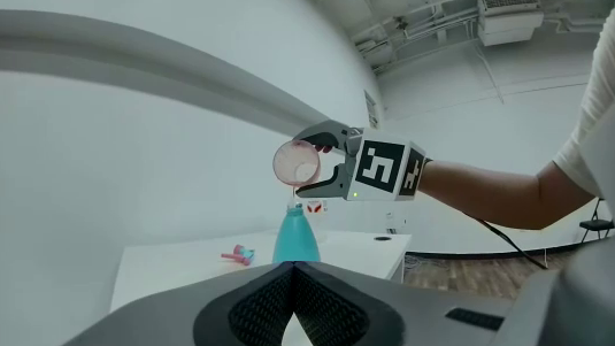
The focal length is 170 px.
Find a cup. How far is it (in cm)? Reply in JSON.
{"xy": [296, 163], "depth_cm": 29.3}
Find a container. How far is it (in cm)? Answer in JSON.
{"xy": [293, 236], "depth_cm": 23.5}
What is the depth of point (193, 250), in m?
0.47
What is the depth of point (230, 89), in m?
0.79
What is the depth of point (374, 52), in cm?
211.9
